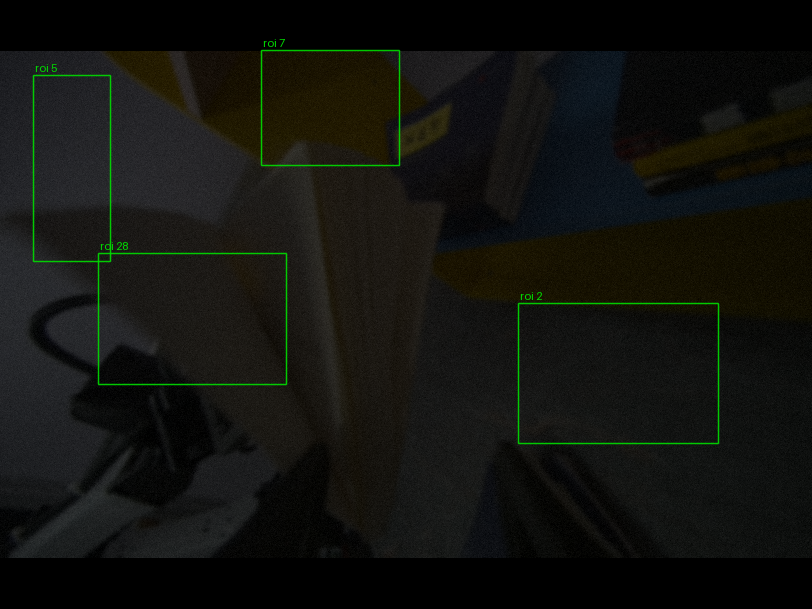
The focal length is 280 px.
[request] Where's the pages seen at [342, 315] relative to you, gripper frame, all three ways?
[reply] 21 millimetres to the left; 40 millimetres up; 19 millimetres forward
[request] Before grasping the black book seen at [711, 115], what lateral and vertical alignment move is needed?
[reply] 122 millimetres to the right; 96 millimetres up
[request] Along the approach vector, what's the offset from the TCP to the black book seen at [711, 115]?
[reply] ~68 millimetres
